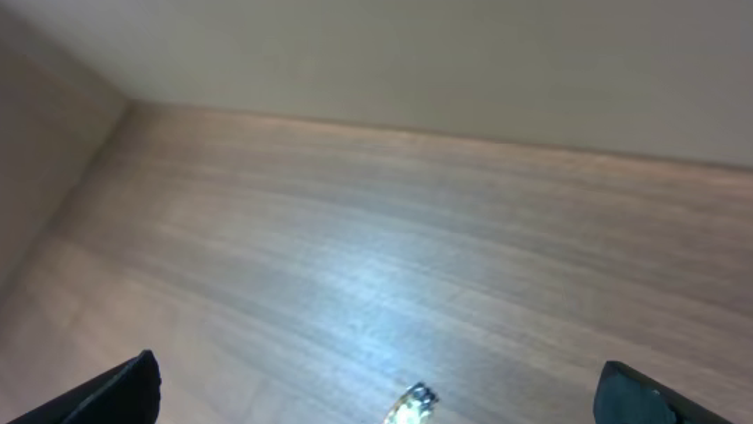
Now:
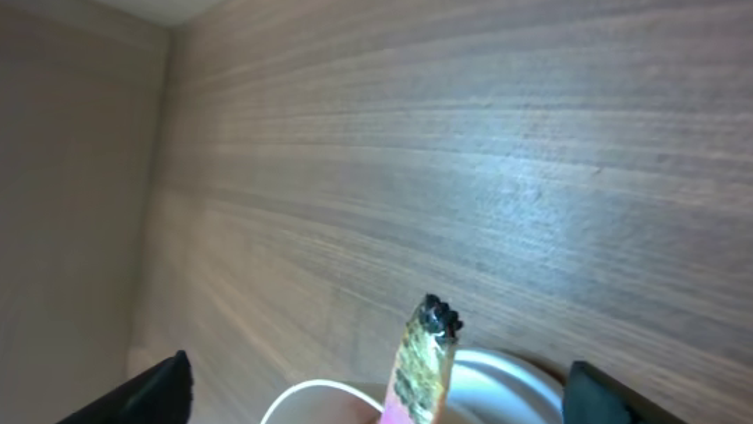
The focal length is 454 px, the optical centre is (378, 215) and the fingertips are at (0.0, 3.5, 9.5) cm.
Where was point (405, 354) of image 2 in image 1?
[395, 415]
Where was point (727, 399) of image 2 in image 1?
out of view
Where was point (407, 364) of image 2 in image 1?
[396, 421]
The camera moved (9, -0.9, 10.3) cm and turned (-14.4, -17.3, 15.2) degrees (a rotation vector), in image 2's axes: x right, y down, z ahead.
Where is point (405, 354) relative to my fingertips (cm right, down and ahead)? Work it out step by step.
Same point in image 1: (395, 415)
Lens distortion: small
Without the rotation = (395, 415) rotated by (14.4, 17.3, -15.2) degrees = (569, 270)
Shift in x = 569 - 405 = 164 px
Pixels from centre = 569 - 378 = 191 px
Depth = (focal length * move right - pixels from centre * move ahead) / shift = (454 * 9 - 191 * 10.3) / 164 = (4086 - 1967.3) / 164 = 2118.7 / 164 = 12.9 cm
Right of the camera = (x - centre x) * depth / focal length = (405 - 378) * 12.9 / 454 = 0.8 cm
Down from the camera = (y - centre y) * depth / focal length = (354 - 215) * 12.9 / 454 = 3.9 cm
Offset = (right, down, depth) - fingertips = (0.8, 3.9, 12.9) - (0.0, 3.5, 9.5) = (0.8, 0.4, 3.4) cm
Between the fingers? no
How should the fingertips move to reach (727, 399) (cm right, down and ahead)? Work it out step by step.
Same point in image 1: out of view, so can't triangulate
Estimated depth ~ 16.7 cm
Right of the camera ~ 13.0 cm
Down from the camera ~ 6.9 cm
Offset = (right, down, depth) - fingertips = (13.0, 6.9, 16.7) - (0.0, 3.5, 9.5) = (13.0, 3.4, 7.2) cm
Between the fingers? no
